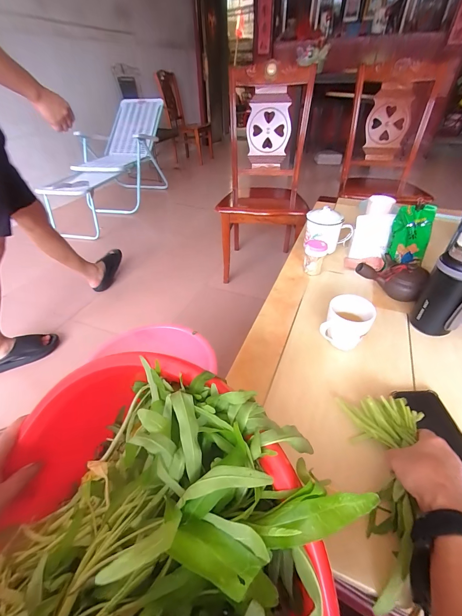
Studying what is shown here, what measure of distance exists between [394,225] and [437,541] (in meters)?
0.673

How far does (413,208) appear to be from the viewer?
0.690 meters

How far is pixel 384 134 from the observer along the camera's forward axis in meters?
1.831

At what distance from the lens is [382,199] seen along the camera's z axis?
0.926 meters

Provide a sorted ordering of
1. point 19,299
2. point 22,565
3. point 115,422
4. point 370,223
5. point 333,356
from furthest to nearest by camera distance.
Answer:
point 19,299
point 370,223
point 333,356
point 115,422
point 22,565

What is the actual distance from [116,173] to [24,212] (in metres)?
1.546

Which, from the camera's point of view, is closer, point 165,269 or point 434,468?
point 434,468

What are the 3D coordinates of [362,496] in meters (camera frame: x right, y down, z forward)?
(0.102, 0.145, 0.213)

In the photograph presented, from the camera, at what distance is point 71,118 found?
1012 mm

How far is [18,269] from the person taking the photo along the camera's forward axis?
5.156 feet

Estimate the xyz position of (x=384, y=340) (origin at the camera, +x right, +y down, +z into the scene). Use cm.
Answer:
(31.5, 6.7, 56.7)

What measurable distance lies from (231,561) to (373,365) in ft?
1.413

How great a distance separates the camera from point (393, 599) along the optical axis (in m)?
0.292

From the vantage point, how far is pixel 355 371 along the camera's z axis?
0.510 m

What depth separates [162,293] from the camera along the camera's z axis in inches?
62.81

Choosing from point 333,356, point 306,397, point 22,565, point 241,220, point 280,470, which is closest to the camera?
point 280,470

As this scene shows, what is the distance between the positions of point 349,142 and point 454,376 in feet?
6.261

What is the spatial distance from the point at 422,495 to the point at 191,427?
0.261m

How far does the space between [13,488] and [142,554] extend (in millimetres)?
295

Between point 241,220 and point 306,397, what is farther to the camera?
point 241,220

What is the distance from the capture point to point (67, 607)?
239 millimetres

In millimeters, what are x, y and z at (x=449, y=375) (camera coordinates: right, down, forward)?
(401, 124, 508)

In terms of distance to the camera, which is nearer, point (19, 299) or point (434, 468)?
point (434, 468)
